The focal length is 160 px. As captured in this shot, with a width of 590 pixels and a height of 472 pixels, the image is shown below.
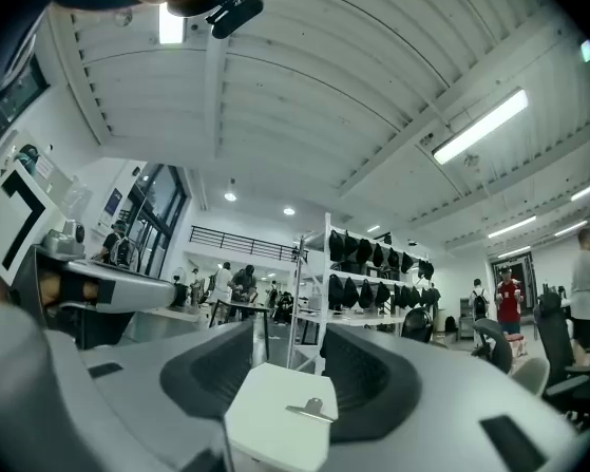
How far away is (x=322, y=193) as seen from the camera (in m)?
2.502

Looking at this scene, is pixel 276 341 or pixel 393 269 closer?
pixel 393 269

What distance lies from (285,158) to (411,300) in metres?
2.424

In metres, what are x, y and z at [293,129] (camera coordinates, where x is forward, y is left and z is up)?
(1.663, 0.001, 1.234)

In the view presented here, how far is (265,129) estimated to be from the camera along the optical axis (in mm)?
1672

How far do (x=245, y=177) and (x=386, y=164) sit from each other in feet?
5.990

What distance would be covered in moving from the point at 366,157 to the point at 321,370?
2.391 m

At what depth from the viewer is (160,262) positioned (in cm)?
472.9

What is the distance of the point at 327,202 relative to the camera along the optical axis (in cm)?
255.2

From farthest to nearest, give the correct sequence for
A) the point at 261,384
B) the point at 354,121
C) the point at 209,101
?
the point at 354,121 > the point at 209,101 > the point at 261,384

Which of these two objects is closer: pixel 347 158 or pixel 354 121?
pixel 354 121

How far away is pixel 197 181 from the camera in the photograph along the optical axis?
554.4 centimetres

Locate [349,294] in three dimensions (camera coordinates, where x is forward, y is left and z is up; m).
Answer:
(1.265, -0.467, -0.486)

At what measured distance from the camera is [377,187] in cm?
239.3

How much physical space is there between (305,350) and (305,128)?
2448mm

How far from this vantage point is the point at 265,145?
6.194ft

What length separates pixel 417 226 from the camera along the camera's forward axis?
297.6cm

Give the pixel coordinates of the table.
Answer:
(261,435)
